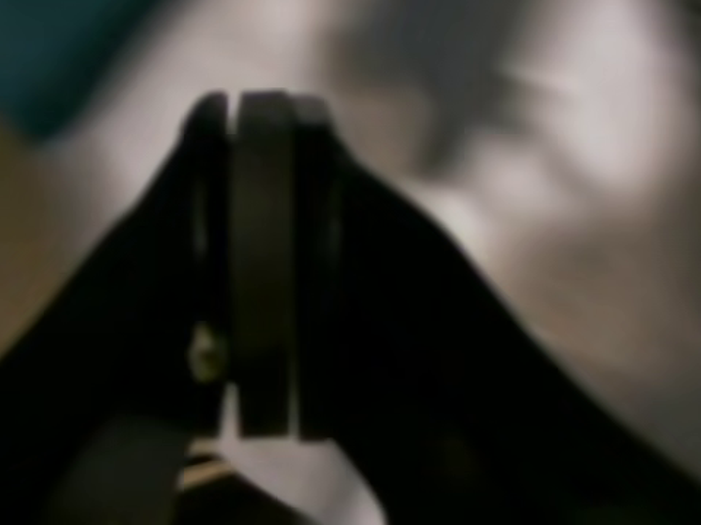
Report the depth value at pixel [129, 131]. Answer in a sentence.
It's about 21.2 cm away.
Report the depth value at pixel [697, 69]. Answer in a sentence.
It's about 17.7 cm away.
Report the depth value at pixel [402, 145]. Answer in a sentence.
It's about 19.2 cm away.
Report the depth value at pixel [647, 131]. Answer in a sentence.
It's about 17.8 cm away.
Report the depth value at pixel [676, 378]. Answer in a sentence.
It's about 17.5 cm away.
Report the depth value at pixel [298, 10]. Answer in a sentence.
It's about 20.2 cm away.
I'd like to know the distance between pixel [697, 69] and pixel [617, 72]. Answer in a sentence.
I'd say 1.6 cm.
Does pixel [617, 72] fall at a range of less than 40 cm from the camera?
Yep.
